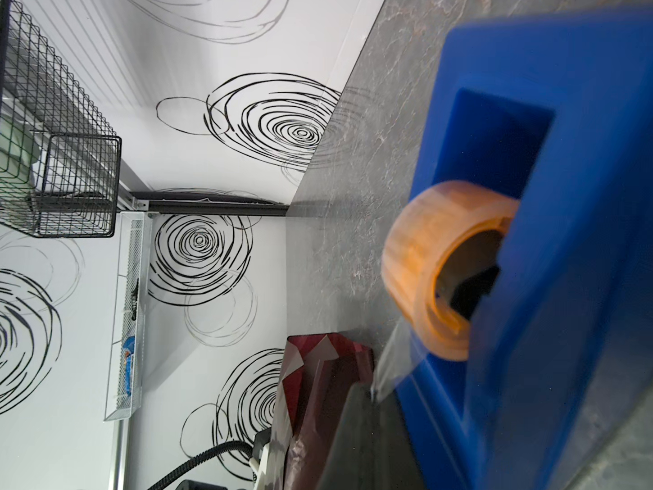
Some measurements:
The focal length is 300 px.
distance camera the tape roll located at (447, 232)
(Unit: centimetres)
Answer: It's roughly 7.2 centimetres from the lens.
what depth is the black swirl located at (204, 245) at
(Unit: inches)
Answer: Somewhere near 35.3 inches.
